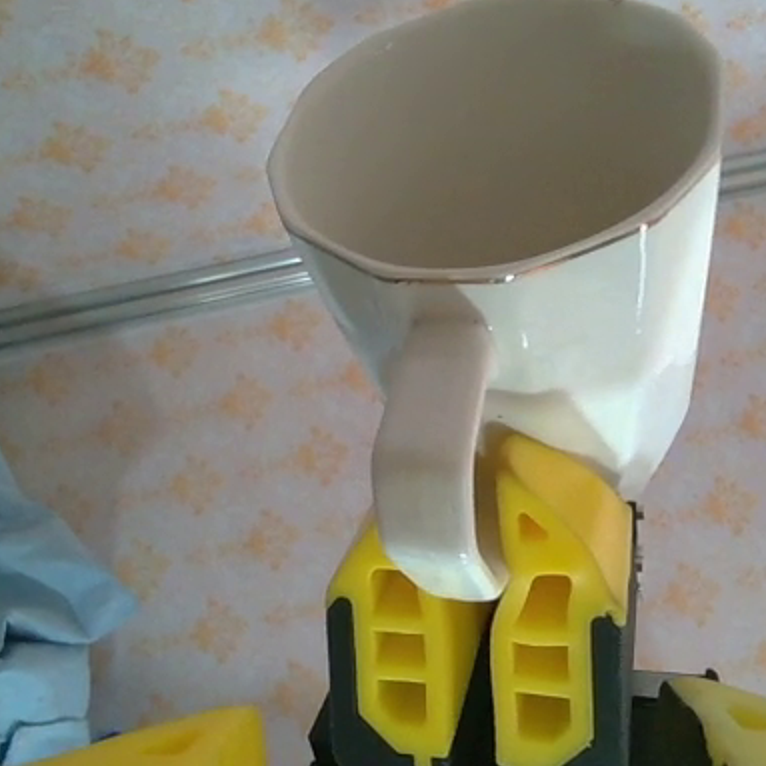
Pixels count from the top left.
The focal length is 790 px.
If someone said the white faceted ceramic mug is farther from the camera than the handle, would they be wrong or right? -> right
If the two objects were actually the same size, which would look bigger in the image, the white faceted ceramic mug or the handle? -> the handle
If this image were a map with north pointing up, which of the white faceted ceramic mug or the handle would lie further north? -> the white faceted ceramic mug
